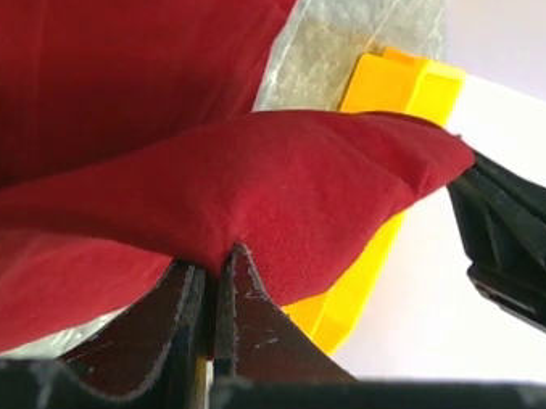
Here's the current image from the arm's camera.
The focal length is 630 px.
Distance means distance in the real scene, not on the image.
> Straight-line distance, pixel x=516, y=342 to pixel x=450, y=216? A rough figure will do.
Around 189 mm
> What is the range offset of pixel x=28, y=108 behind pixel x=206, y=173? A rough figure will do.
Around 69 mm
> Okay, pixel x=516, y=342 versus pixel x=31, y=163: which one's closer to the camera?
Pixel x=31, y=163
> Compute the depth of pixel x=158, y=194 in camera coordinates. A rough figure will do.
Around 153 mm
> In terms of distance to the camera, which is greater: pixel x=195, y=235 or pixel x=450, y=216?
Pixel x=450, y=216
